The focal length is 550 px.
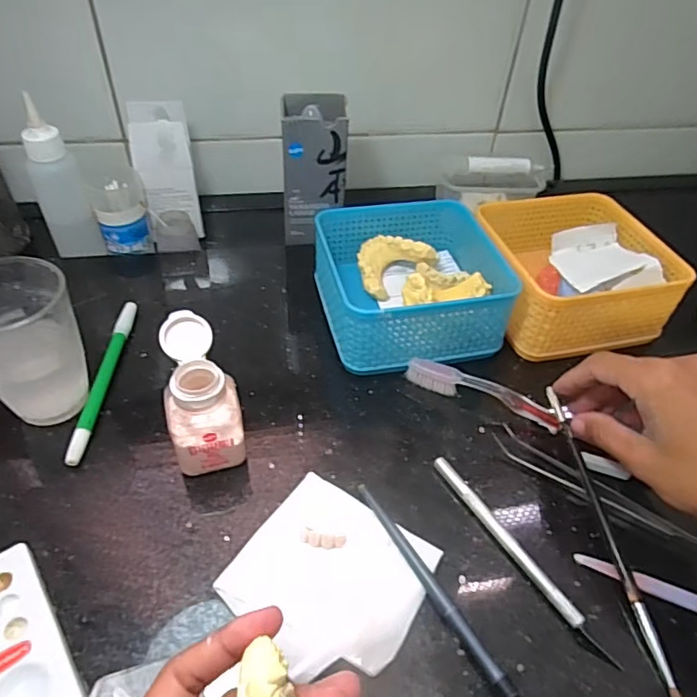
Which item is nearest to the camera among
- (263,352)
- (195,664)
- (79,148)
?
(195,664)

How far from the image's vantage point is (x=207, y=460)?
328mm

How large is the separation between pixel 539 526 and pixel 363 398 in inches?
5.50

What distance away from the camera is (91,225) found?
48.5 centimetres

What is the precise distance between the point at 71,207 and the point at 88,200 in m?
0.015

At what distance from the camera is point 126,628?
0.276m

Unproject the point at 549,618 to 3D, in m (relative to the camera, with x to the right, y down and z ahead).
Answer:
(0.106, 0.142, 0.288)

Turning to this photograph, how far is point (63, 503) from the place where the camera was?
0.321 m

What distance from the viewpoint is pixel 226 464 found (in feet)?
1.100

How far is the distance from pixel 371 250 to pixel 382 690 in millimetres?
319

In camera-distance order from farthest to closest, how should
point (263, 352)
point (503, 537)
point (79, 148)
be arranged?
point (79, 148) → point (263, 352) → point (503, 537)

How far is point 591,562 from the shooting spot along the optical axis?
31.0 cm

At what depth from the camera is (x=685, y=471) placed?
27.3 centimetres

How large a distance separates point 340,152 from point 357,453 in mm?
255

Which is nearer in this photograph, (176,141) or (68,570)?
(68,570)

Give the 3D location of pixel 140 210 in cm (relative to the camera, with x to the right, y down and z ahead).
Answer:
(-18.2, -12.1, 48.0)

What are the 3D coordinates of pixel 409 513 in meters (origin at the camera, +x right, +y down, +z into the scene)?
(0.036, 0.099, 0.328)

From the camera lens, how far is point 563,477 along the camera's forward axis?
1.134ft

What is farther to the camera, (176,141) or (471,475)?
(176,141)

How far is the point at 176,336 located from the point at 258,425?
0.277 feet

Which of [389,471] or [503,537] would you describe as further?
[389,471]

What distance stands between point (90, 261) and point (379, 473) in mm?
358

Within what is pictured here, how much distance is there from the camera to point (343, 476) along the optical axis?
1.124ft
